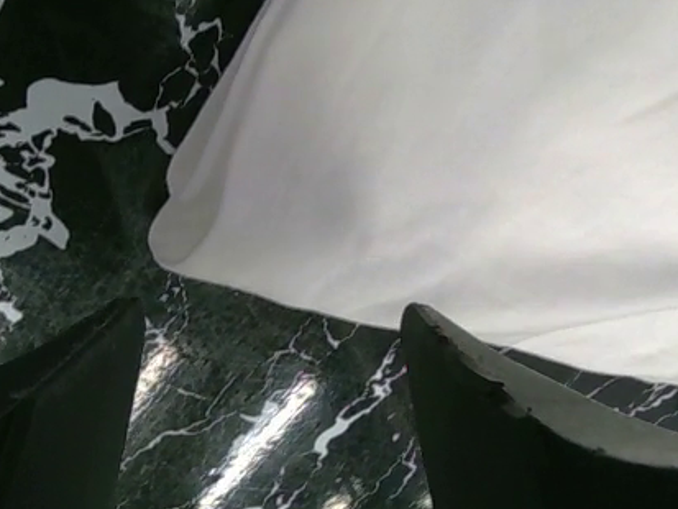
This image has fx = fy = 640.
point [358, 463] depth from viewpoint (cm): 25.8
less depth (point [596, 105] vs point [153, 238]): point [153, 238]
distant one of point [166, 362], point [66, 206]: point [166, 362]
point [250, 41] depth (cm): 13.3
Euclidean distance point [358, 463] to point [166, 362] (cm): 10.8
